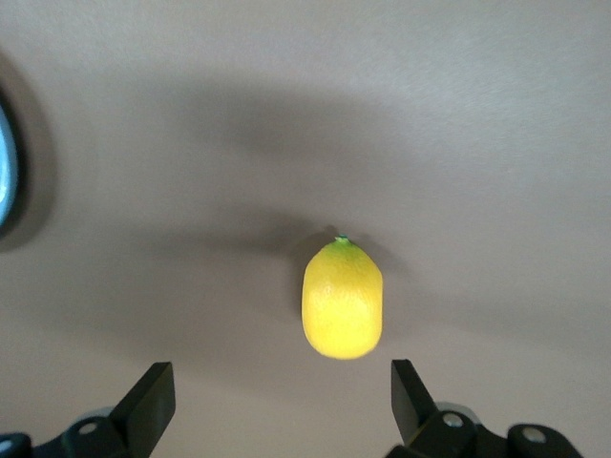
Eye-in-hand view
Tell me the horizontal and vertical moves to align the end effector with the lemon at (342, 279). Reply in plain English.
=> About 3.4 centimeters right and 2.0 centimeters up.
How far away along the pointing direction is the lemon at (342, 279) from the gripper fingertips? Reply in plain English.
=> About 7.7 centimeters.
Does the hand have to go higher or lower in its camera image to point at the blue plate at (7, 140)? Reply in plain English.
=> Up, in the image.
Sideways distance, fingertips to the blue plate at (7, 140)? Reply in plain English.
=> That's 21.5 centimeters left.
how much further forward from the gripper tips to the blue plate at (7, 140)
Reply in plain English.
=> Approx. 12.8 centimeters.
